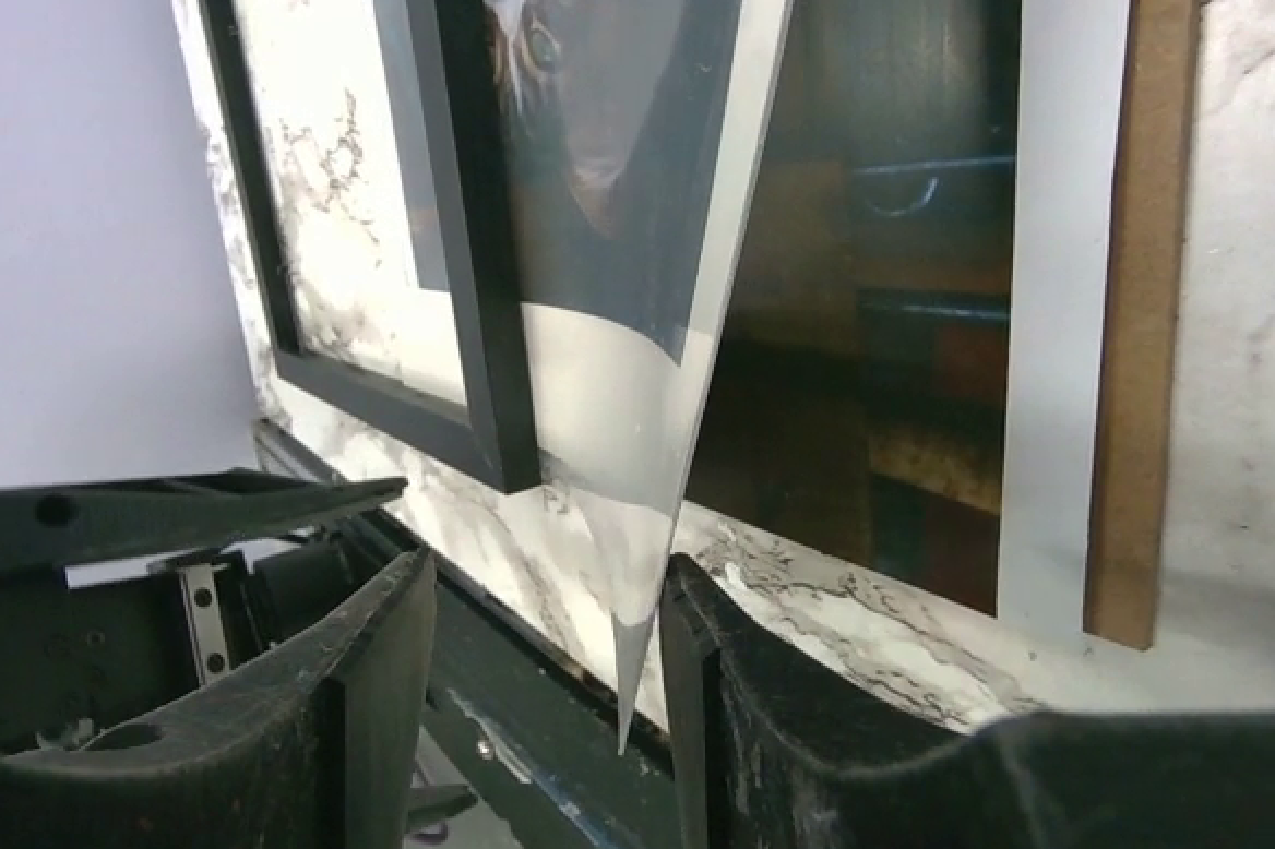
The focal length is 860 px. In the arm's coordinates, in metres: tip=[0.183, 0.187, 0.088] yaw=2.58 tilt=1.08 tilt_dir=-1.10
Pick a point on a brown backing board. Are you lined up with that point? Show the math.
Brown backing board: at (1160, 66)
Spot straight below the gripper: (852, 469)
Error right in the picture ≈ 0.047 m
Error up in the picture ≈ 0.078 m
Picture right, in the arm's axes = (cos(yaw), sin(yaw)) = (cos(2.58), sin(2.58)) = (-0.846, 0.533)
Picture up, in the arm's axes = (-sin(yaw), cos(yaw)) = (-0.533, -0.846)
Move = error right × picture right + error up × picture up = 0.047 × (-0.846, 0.533) + 0.078 × (-0.533, -0.846) = (-0.081, -0.041) m
Goal = tip + move = (0.183, 0.187) + (-0.081, -0.041) = (0.102, 0.146) m
Length of the move = √((-0.081)² + (-0.041)²) = 0.091 m
Lined up (within 0.02 m)? 0.091 ≥ 0.02, so no
